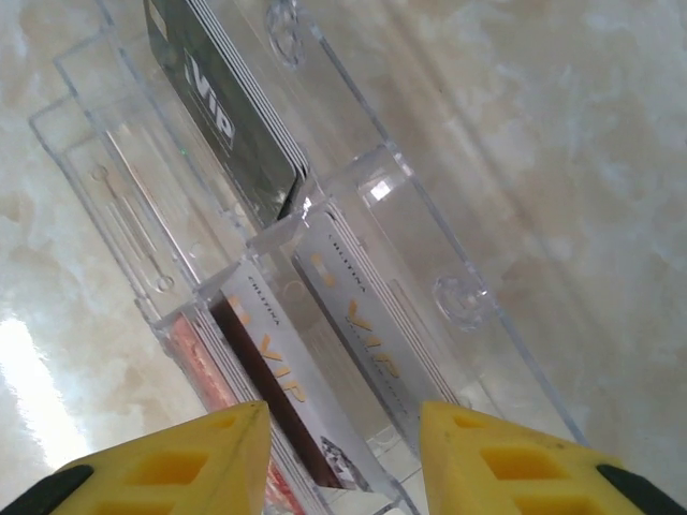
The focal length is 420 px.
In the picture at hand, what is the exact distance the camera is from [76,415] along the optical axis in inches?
7.27

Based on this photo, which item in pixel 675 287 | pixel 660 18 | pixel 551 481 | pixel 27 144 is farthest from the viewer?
pixel 660 18

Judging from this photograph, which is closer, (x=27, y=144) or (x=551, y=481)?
(x=551, y=481)

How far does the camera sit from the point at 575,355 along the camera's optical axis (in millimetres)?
212

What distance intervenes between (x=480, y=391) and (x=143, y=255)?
0.568ft

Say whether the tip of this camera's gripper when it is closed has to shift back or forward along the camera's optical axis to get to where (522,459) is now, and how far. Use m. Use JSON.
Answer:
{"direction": "back", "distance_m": 0.023}

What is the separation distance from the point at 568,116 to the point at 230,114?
0.190 m

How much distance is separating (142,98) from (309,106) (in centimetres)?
8.2

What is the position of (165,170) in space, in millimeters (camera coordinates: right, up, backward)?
(-86, 44, -202)

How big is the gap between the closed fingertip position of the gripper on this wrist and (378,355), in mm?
28

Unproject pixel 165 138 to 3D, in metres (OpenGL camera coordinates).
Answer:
(-0.087, 0.060, -0.204)

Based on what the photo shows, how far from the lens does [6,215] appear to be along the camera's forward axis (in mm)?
192

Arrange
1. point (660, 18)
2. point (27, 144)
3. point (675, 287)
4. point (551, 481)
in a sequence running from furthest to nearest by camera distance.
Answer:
1. point (660, 18)
2. point (675, 287)
3. point (27, 144)
4. point (551, 481)

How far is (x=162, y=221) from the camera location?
199 mm

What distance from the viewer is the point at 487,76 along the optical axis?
22.7 cm

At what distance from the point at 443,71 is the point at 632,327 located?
16.7 cm

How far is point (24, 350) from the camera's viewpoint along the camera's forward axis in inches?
7.32

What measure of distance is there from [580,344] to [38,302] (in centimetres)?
26.0

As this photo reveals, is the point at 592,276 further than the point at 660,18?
No

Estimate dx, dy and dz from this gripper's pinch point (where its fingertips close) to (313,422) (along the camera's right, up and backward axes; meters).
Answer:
(-0.011, -0.018, -0.048)

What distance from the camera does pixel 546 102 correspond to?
0.749 feet

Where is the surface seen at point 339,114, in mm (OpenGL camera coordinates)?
(-2, 75, -215)

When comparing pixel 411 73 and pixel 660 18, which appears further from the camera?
pixel 660 18

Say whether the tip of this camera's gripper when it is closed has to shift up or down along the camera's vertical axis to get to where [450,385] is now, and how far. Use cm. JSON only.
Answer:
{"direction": "down", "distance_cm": 2.4}

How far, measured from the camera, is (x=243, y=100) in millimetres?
114

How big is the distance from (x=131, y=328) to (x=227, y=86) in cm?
12.7

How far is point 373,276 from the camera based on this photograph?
4.18 inches
